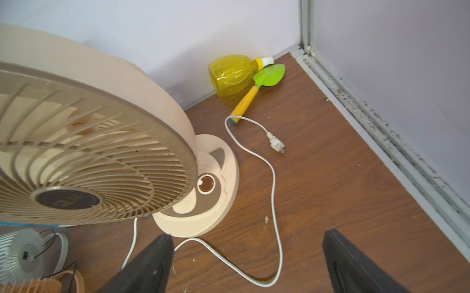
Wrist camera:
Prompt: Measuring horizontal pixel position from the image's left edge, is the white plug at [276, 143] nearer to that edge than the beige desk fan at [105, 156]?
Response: No

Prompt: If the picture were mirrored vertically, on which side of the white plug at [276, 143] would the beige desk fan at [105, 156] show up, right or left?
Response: Left

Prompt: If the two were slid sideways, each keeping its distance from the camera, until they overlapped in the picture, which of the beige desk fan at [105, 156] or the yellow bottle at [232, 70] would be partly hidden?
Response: The yellow bottle

